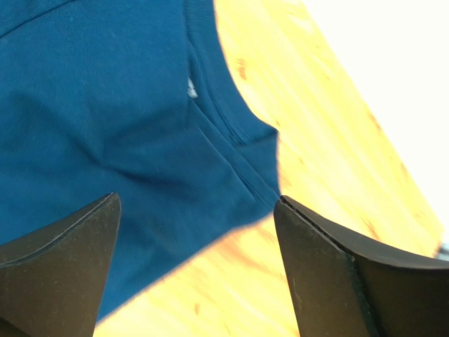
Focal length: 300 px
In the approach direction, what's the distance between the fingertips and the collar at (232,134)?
approx. 9.2 centimeters
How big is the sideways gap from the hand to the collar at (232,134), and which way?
2.8 centimeters right
